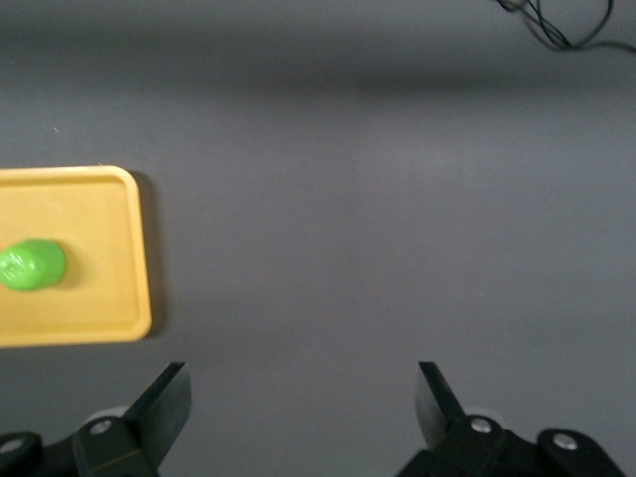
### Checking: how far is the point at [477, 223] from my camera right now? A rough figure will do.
About 60cm

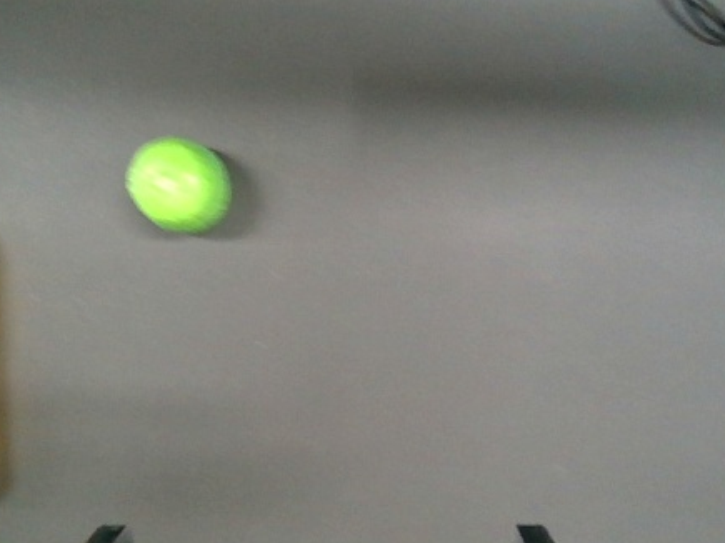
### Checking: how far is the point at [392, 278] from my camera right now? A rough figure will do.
About 57cm

